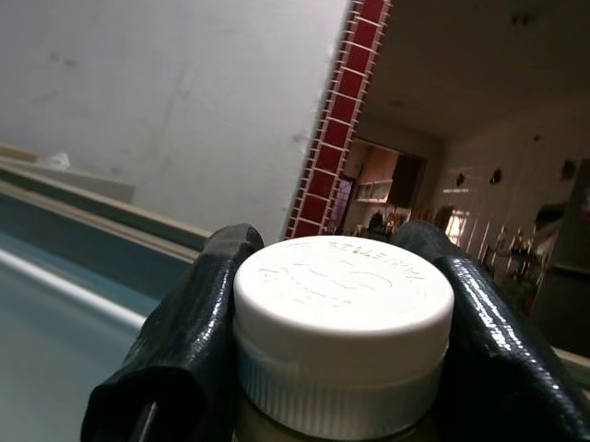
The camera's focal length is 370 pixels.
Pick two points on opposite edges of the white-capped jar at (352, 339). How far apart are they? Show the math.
Actual size ≈ 3.5 cm
Opposite edges: (233, 325), (446, 351)
Size in pixels = √((446 − 233)² + (351 − 325)²) = 215 px
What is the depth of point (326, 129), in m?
0.881
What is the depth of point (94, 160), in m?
0.890
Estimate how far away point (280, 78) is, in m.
0.884
